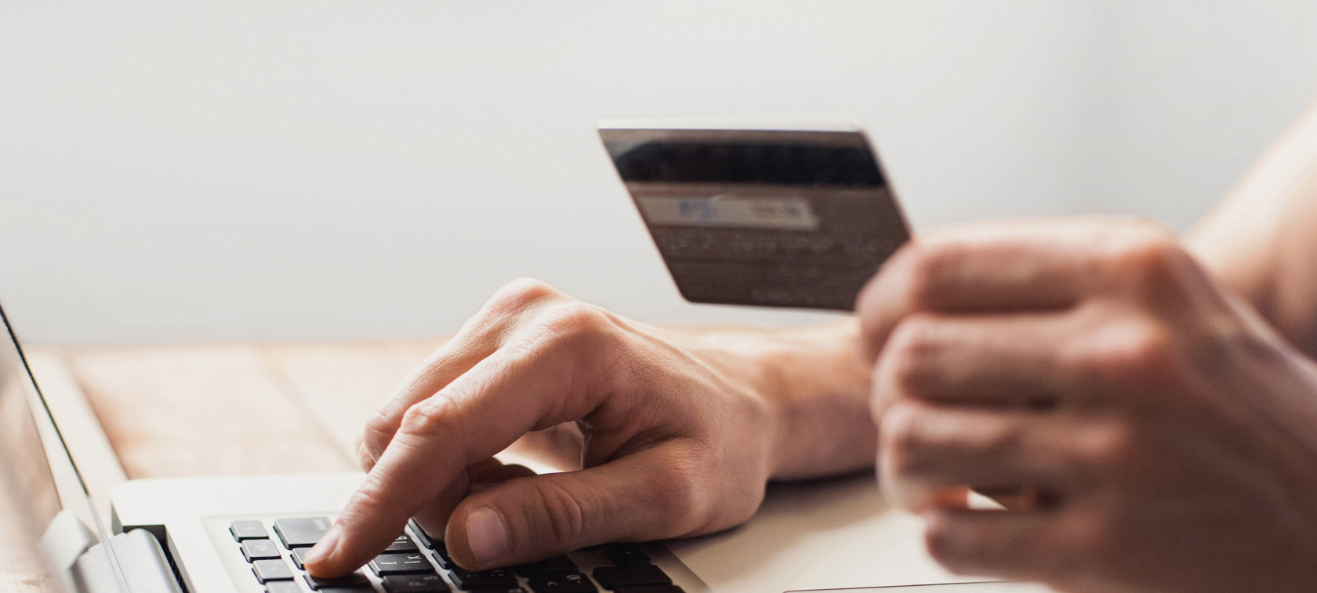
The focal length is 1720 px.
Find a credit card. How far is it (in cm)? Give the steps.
Position in the image: (760, 209)
Opposite edges: (618, 172), (905, 241)
Span in the image = sqrt((905 - 618)^2 + (241 - 172)^2) = 295 px
Physical span: about 8.0 cm
Depth = focal length * physical span / span in the image = 1720 * 8.0 / 295 = 46.6 cm
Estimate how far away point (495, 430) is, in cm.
54.5
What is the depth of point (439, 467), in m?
0.533
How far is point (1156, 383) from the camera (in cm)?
38.0
